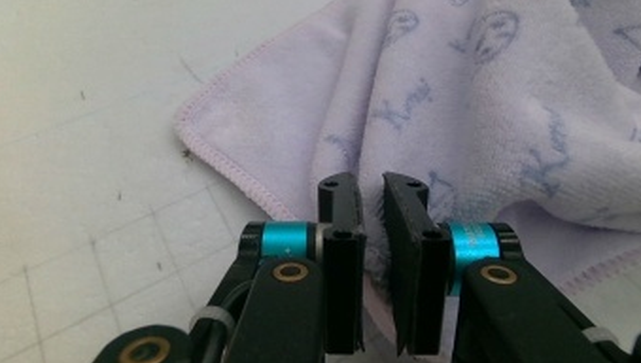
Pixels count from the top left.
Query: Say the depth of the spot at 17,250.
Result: 127 mm.
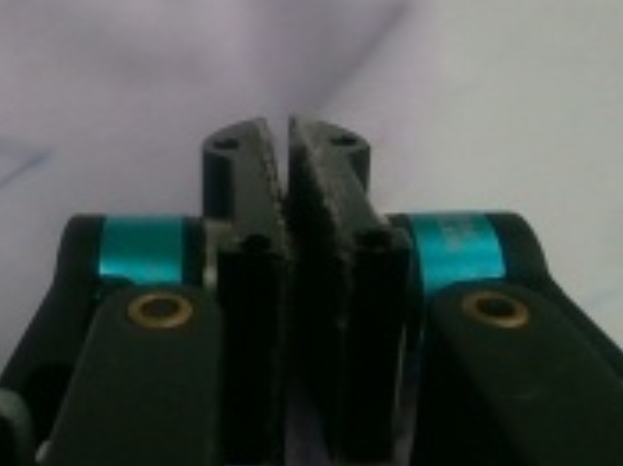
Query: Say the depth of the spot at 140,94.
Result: 142 mm.
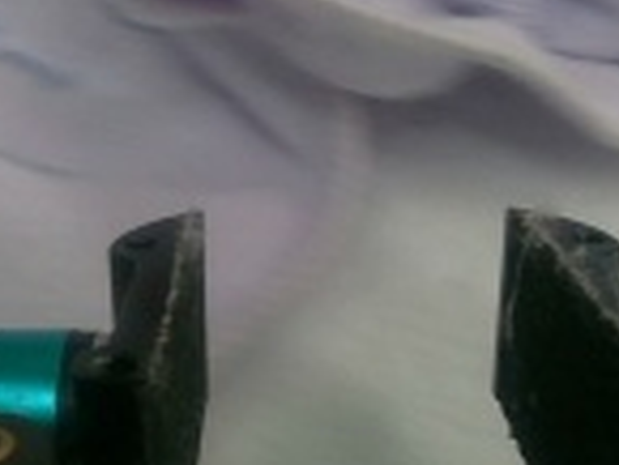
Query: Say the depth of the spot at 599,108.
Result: 149 mm.
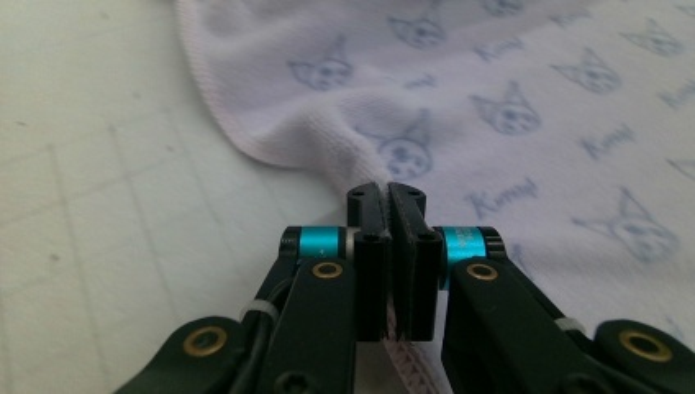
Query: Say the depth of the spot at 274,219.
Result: 115 mm.
